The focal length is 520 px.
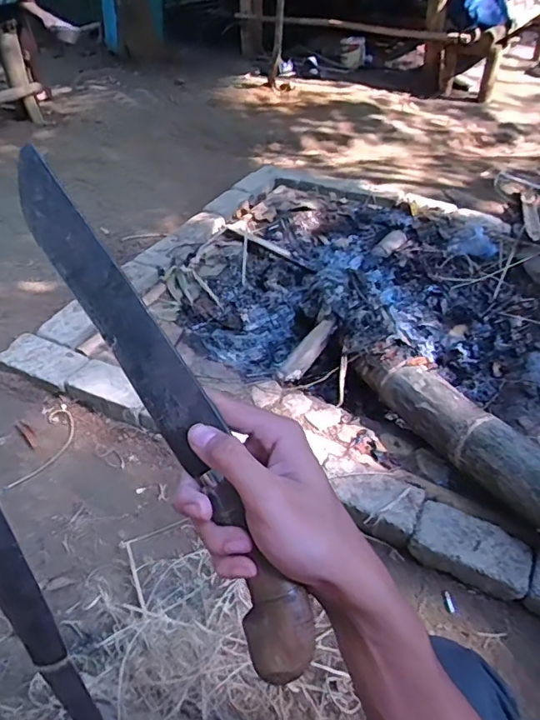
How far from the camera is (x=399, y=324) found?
4.800 feet

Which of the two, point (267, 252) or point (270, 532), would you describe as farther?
point (267, 252)

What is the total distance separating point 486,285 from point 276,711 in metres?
1.314

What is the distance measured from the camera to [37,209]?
0.333 m

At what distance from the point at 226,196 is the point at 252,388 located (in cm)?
107.5

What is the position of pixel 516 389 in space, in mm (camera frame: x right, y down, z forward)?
(622, 75, 1317)

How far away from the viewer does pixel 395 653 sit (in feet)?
0.980

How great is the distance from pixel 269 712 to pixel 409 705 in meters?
0.590

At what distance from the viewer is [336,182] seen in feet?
7.186

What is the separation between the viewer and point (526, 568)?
923 millimetres

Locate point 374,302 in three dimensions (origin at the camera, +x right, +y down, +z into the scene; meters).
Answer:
(0.284, -0.157, 1.415)

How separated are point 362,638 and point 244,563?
0.281ft

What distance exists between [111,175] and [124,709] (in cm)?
212.2

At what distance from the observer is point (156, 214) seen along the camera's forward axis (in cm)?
204.2

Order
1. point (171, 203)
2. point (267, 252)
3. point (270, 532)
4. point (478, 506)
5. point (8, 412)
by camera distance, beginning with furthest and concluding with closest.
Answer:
1. point (171, 203)
2. point (267, 252)
3. point (8, 412)
4. point (478, 506)
5. point (270, 532)

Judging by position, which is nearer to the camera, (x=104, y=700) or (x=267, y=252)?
(x=104, y=700)

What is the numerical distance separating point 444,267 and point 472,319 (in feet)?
0.645

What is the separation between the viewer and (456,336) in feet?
4.793

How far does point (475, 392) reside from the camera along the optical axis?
1374 mm

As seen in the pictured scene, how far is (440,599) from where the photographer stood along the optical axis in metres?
0.944

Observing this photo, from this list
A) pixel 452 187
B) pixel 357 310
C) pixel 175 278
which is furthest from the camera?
pixel 452 187

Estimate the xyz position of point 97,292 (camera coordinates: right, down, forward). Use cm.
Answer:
(-10.7, -4.2, 32.3)
